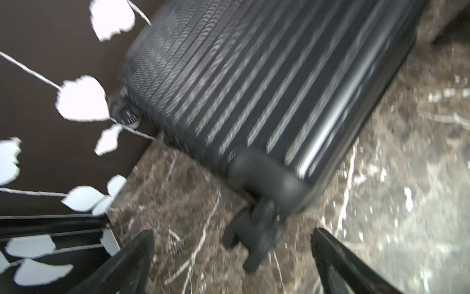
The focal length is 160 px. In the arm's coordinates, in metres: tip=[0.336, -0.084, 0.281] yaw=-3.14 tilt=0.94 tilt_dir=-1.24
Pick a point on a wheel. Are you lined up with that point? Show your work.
Wheel: at (257, 237)
Spot straight below the gripper: (260, 229)
Offset right in the image: about -0.004 m
Offset up in the image: about -0.006 m
Image right, in the arm's axes = (cos(yaw), sin(yaw)) = (cos(-3.14), sin(-3.14)) = (-1.000, -0.002)
Image up, in the arm's axes = (-sin(yaw), cos(yaw)) = (0.002, -1.000)
Move = offset right * image right + offset up * image up = -0.004 * (-1.000, -0.002) + (-0.006) * (0.002, -1.000) = (0.004, 0.006) m
New position = tip + move = (0.336, -0.084) + (0.004, 0.006) = (0.340, -0.078) m
Distance to move = sqrt(0.004^2 + 0.006^2) = 0.007 m
Lined up (within 0.02 m)? 0.007 < 0.02, so yes
